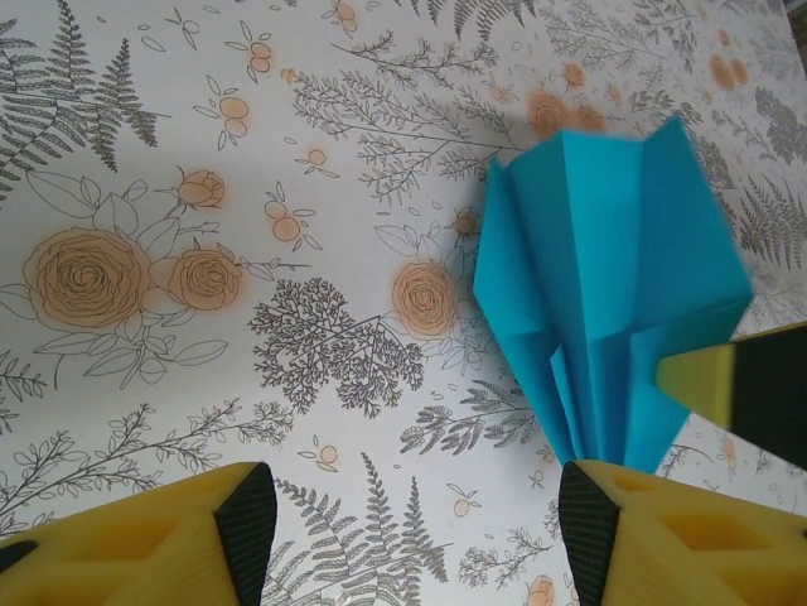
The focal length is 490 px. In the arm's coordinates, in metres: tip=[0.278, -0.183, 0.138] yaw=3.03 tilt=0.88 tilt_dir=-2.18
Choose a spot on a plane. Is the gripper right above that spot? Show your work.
Plane: pixel (605, 267)
Going straight down, the gripper lands at: (261, 469)
Error right in the picture ≈ 0.150 m
Error up in the picture ≈ 0.093 m
Picture right, in the arm's axes = (cos(yaw), sin(yaw)) = (cos(3.03), sin(3.03)) = (-0.994, 0.111)
Picture up, in the arm's axes = (-sin(yaw), cos(yaw)) = (-0.111, -0.994)
Move = error right * picture right + error up * picture up = 0.150 * (-0.994, 0.111) + 0.093 * (-0.111, -0.994) = (-0.159, -0.076) m
New position = tip + move = (0.278, -0.183) + (-0.159, -0.076) = (0.119, -0.259) m
Distance to move = sqrt((-0.159)^2 + (-0.076)^2) = 0.176 m
Lined up (within 0.02 m)? 0.176 >= 0.02, so no
